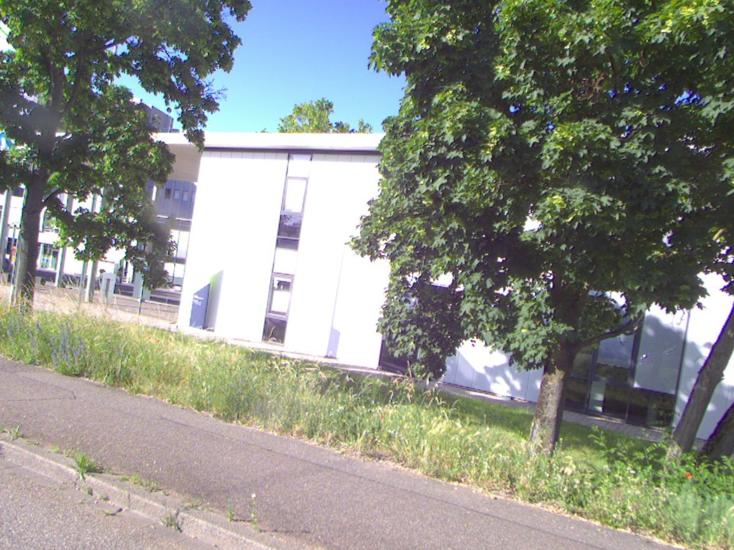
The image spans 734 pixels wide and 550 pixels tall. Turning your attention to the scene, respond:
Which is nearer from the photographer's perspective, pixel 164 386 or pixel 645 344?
pixel 164 386

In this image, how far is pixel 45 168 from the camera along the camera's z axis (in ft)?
46.2

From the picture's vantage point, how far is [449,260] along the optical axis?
9242 mm

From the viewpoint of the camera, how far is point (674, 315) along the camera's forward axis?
20.0 feet

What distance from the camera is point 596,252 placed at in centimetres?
691

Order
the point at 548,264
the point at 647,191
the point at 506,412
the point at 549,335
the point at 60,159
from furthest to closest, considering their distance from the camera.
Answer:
the point at 506,412 → the point at 60,159 → the point at 549,335 → the point at 548,264 → the point at 647,191

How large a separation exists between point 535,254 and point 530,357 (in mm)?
1907

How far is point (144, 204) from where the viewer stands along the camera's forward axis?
17.5 meters

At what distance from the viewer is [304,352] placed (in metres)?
24.6

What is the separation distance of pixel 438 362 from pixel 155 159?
7505 mm

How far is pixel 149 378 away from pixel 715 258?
6862 mm

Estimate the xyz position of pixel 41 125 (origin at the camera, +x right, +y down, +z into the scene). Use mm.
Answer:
(-7482, -3315, 14082)

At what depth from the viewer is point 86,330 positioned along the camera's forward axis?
937 cm

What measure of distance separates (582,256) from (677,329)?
13.8 meters

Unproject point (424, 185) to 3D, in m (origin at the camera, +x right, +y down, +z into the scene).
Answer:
(0.55, -0.83, 6.17)

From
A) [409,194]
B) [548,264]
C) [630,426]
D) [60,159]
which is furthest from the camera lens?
[630,426]

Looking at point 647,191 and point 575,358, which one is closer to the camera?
point 647,191

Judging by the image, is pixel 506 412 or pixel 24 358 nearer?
pixel 24 358

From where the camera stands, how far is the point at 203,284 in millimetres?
26846

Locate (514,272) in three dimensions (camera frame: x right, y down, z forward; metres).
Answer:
(1.74, -0.02, 7.61)

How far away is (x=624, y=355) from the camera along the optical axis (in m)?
19.5

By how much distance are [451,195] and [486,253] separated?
1428 millimetres

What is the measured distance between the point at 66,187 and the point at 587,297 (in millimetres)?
12449
